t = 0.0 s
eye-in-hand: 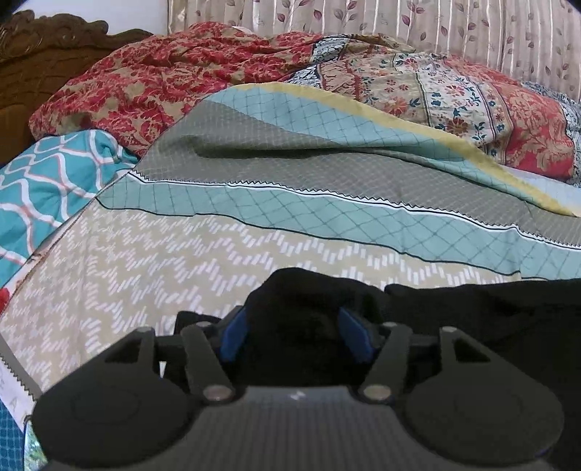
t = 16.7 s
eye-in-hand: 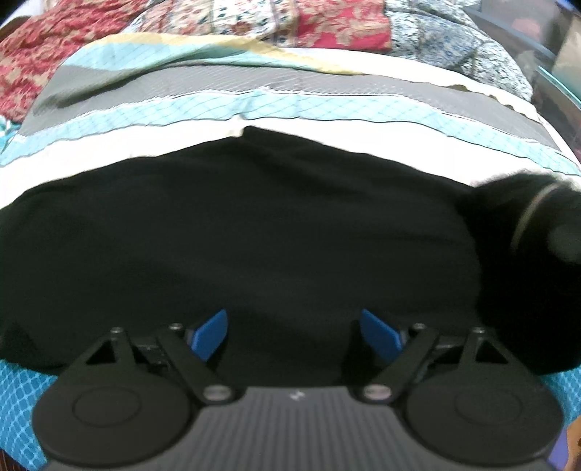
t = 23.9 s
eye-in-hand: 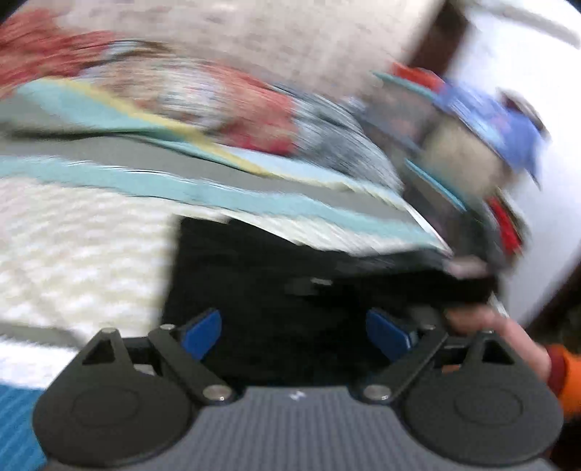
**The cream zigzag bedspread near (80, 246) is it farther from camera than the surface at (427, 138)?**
no

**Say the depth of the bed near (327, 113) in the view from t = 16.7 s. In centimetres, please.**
Maybe 32.2 cm.

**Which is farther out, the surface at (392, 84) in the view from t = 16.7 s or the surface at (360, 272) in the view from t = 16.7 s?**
The surface at (392, 84) in the view from t = 16.7 s is further.

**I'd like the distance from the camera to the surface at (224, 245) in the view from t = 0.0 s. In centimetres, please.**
Depth: 24.3 cm.

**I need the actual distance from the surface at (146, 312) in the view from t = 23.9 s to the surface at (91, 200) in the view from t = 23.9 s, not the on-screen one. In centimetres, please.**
About 20.2 cm.

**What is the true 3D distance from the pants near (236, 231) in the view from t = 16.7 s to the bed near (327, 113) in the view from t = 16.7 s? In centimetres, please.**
My estimate is 22.5 cm.

